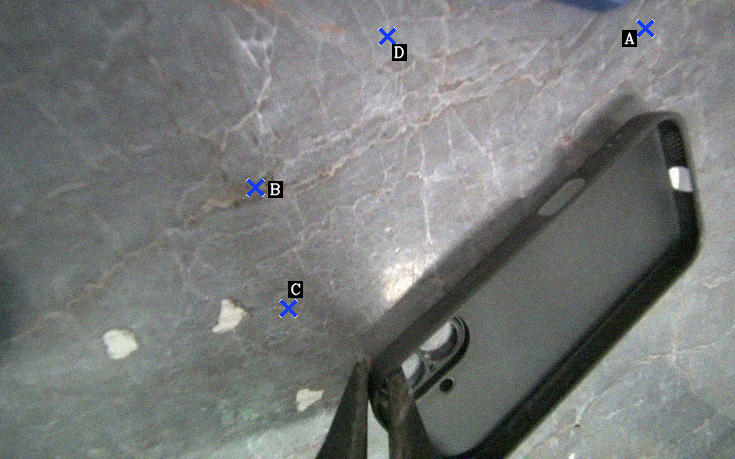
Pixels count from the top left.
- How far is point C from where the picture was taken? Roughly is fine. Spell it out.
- Nine centimetres
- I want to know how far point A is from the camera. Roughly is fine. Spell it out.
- Ten centimetres
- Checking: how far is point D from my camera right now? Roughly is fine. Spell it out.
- Eight centimetres
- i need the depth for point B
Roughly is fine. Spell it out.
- Seven centimetres
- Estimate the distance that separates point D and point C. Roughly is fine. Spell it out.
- Eight centimetres
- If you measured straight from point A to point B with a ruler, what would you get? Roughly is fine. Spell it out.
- Fifteen centimetres
